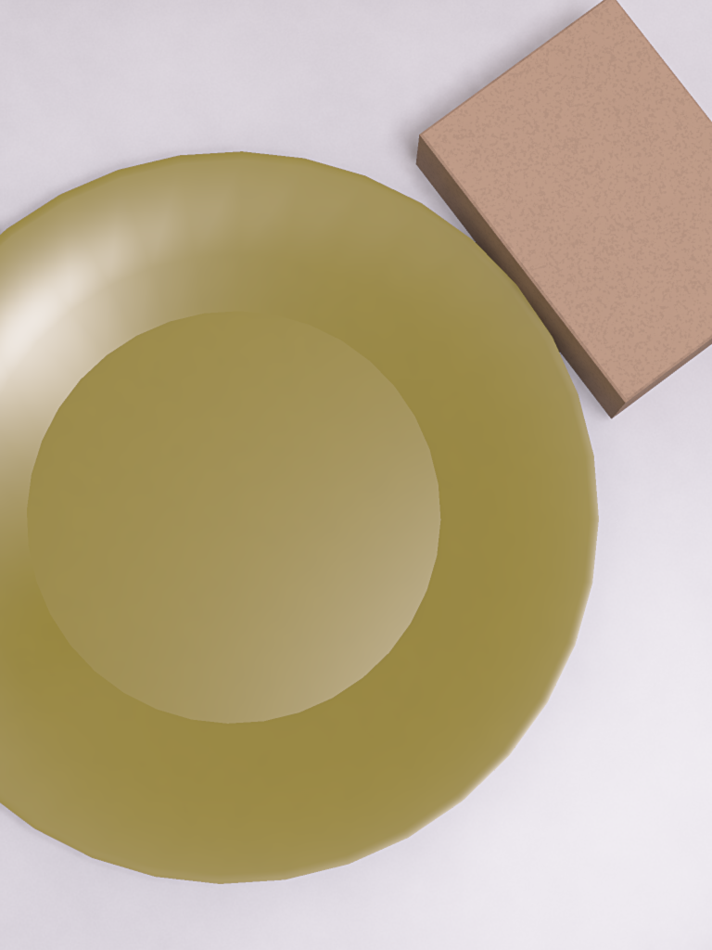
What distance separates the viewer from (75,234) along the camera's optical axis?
2.328ft

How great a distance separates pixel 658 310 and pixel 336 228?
110mm

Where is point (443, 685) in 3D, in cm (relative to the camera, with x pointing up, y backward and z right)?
(-6.8, -69.8, 2.9)

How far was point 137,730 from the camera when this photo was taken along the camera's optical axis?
0.700m

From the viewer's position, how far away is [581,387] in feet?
2.362

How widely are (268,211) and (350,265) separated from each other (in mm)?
33

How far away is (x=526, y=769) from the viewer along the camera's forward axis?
27.78 inches

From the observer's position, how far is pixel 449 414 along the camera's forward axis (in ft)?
2.334

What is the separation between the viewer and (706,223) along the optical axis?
2.254ft

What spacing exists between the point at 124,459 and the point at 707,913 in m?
0.243

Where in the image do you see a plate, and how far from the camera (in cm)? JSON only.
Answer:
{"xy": [273, 517], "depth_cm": 71.1}

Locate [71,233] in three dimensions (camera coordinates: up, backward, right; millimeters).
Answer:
(80, -709, -94)

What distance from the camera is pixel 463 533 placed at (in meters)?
0.708

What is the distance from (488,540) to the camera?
0.705 m

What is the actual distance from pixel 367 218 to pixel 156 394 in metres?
0.092
